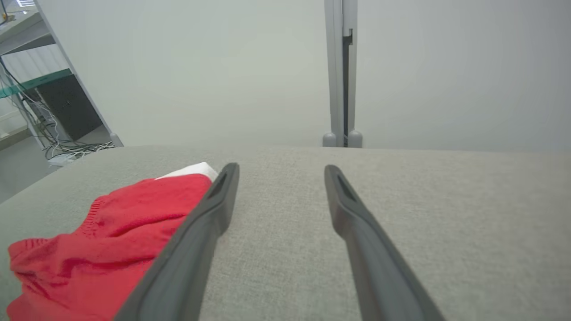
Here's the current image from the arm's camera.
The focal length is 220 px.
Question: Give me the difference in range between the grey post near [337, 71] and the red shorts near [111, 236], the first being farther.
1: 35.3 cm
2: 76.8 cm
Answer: 1

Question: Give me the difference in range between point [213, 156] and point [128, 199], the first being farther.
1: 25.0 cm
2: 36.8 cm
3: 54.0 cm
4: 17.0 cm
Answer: 4

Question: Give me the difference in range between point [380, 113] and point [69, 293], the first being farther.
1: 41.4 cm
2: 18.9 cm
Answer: 1

